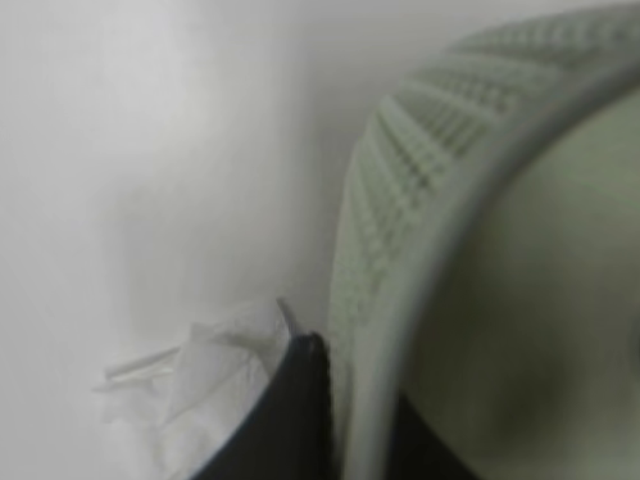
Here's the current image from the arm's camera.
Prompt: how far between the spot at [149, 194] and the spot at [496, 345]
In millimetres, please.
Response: I get 110 millimetres.

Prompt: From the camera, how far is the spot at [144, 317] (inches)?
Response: Approximately 7.9 inches.

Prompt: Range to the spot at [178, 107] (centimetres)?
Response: That's 18.1 centimetres.

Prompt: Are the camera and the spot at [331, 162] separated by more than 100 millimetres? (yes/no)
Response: Yes

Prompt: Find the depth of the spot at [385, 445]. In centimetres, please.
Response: 8.2 centimetres or so.

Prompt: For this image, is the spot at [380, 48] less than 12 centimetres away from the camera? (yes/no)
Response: No

